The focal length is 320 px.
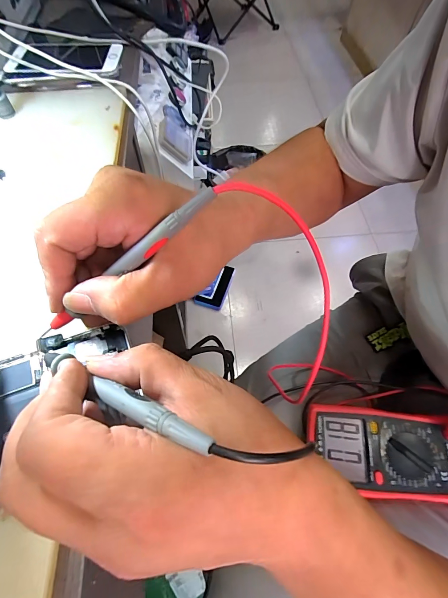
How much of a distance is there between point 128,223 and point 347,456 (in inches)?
13.12

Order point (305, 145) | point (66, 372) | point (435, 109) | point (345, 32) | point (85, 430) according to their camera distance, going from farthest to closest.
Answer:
point (345, 32)
point (305, 145)
point (435, 109)
point (66, 372)
point (85, 430)

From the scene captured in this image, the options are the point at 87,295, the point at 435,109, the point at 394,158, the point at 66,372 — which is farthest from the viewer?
the point at 394,158

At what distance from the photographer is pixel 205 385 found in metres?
0.146

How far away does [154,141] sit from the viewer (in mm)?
406

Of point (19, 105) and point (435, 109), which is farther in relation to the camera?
point (19, 105)

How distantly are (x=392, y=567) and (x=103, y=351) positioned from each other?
181mm

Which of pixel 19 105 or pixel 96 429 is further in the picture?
pixel 19 105

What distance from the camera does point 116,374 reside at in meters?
0.147

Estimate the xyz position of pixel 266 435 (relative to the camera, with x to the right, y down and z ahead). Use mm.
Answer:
(18, 60, 140)

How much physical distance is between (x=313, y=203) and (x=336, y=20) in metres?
2.614

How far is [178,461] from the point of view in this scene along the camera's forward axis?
11.0cm

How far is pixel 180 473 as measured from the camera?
0.108m

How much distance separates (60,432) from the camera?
110mm

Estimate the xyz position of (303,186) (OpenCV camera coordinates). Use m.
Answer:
(0.075, -0.109, 0.310)

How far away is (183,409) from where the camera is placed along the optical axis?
0.453 ft

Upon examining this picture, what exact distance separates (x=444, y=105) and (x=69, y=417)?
0.310 m

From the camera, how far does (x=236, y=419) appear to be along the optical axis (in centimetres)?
13.7

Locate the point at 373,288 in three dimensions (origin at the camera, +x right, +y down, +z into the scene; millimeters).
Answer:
(205, -15, 450)

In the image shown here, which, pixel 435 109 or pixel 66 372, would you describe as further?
pixel 435 109

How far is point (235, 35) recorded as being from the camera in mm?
1928

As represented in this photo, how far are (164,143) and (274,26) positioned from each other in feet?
7.403

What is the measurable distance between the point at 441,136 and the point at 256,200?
148 millimetres
